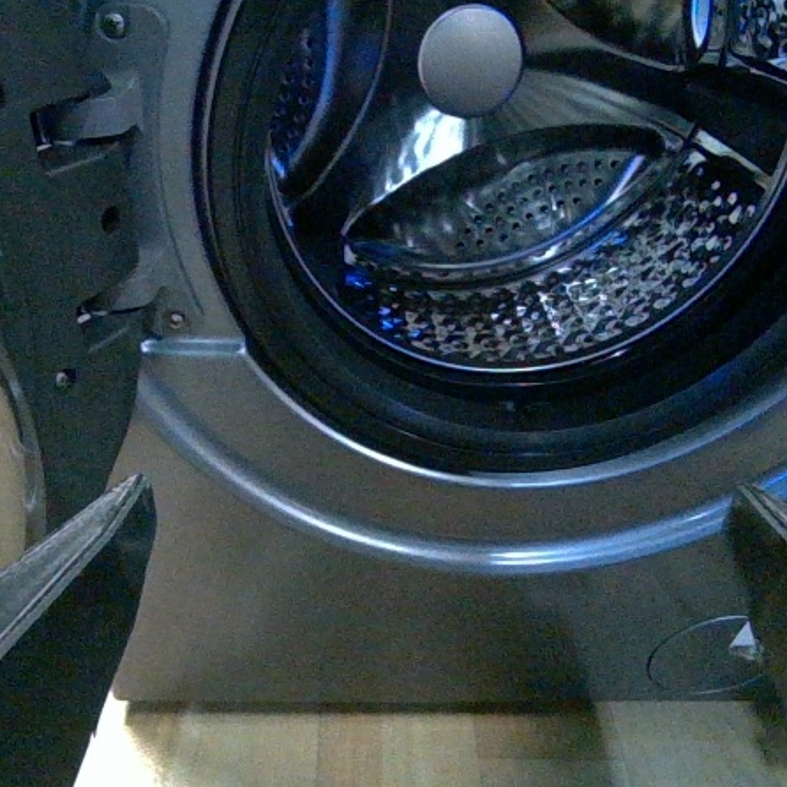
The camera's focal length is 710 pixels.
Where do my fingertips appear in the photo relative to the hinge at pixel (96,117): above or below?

The fingertips appear below the hinge at pixel (96,117) in the photo.

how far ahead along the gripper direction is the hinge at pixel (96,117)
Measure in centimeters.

Approx. 24.3 centimeters.

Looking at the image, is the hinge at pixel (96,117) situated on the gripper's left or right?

Left for the hinge at pixel (96,117).

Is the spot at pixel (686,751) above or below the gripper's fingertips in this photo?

The spot at pixel (686,751) appears below the gripper's fingertips in the photo.

